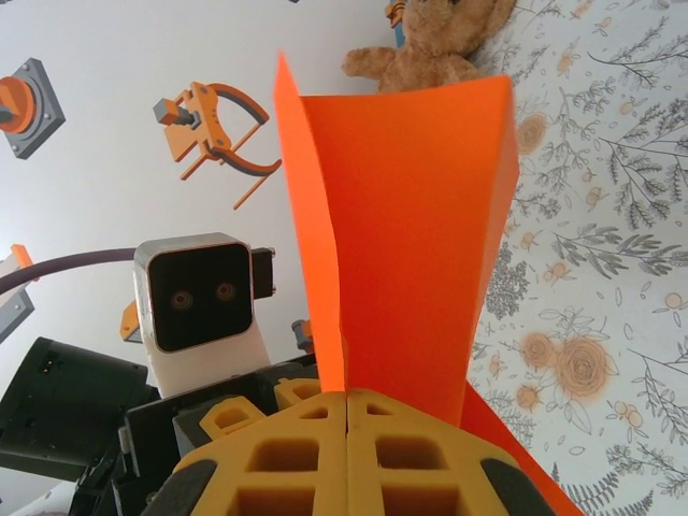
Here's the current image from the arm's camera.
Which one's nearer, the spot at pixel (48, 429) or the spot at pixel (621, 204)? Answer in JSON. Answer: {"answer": "spot at pixel (48, 429)"}
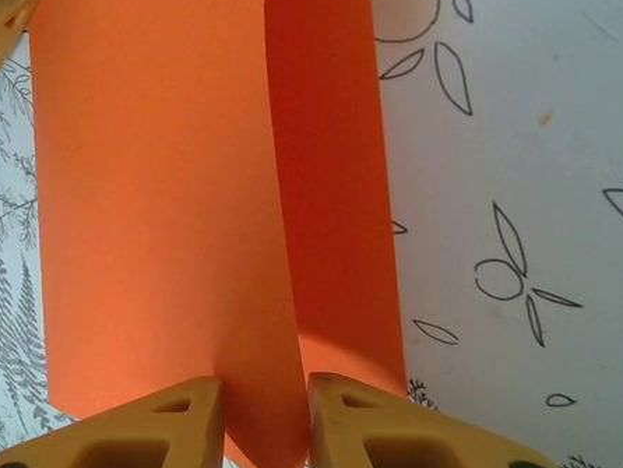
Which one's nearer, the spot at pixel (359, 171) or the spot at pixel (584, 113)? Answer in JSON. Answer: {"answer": "spot at pixel (584, 113)"}
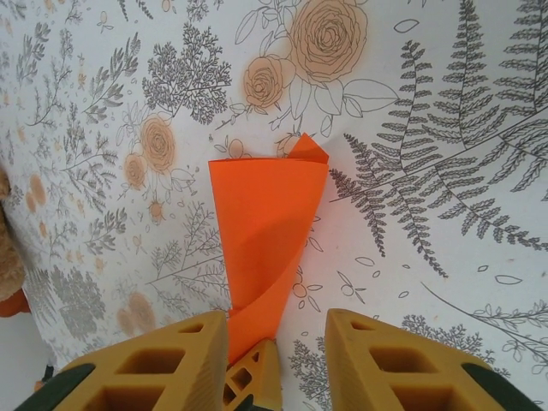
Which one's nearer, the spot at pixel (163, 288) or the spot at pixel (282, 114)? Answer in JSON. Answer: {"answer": "spot at pixel (282, 114)"}
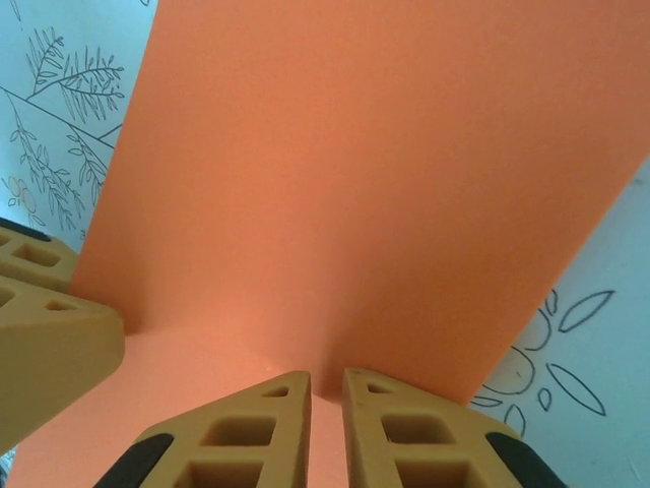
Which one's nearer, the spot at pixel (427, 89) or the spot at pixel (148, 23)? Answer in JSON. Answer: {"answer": "spot at pixel (427, 89)"}
